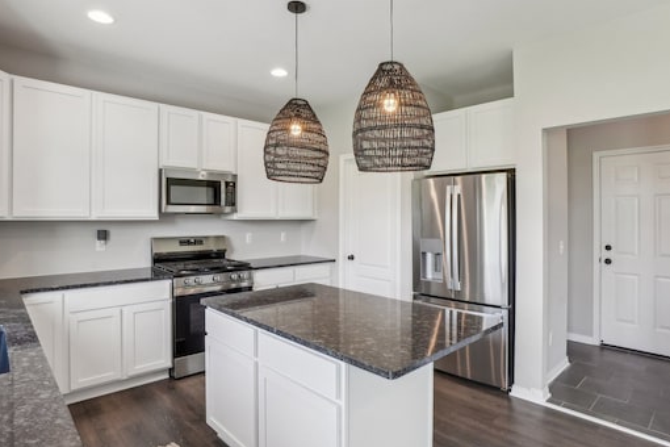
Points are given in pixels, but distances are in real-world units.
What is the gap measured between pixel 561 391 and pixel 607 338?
1534mm

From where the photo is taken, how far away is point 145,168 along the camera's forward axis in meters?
3.50

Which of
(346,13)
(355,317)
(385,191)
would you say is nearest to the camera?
(355,317)

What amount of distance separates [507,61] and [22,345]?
3.70 metres

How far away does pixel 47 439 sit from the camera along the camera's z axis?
861 millimetres

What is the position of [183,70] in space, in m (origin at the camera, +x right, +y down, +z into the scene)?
(-1.35, -1.36, 3.61)

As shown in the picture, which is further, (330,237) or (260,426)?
(330,237)

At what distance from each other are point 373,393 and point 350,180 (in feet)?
9.88

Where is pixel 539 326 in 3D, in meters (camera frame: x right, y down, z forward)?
(1.53, 0.77, 3.05)

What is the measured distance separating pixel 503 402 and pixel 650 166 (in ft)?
9.26

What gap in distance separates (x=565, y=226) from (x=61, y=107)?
4.28 metres

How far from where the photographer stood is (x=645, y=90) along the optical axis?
2591mm

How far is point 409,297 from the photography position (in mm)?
3964

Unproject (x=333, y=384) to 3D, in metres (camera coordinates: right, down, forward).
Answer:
(-0.01, 0.66, 1.65)

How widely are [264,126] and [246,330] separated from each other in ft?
8.94

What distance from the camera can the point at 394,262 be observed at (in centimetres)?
406

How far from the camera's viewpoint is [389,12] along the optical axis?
2611 mm

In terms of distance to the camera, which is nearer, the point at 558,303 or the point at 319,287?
the point at 319,287

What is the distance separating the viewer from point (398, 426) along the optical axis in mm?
1831

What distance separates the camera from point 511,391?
10.4 feet

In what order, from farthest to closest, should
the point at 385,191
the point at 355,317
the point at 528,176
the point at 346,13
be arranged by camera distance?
the point at 385,191
the point at 528,176
the point at 346,13
the point at 355,317

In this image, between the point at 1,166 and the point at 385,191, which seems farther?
the point at 385,191

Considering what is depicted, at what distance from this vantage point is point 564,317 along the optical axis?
3710mm
